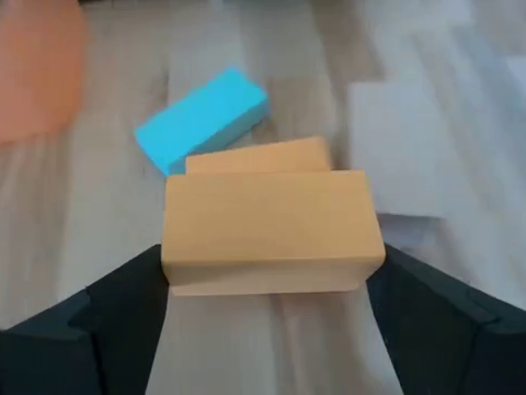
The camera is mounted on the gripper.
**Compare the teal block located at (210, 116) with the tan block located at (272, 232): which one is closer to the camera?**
It's the tan block.

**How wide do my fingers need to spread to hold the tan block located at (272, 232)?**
3.7 cm wide.

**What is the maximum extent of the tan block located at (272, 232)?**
I make the tan block located at (272, 232) about 6.2 cm.

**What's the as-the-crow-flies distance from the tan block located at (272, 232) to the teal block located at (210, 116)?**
Estimated: 8.6 cm.

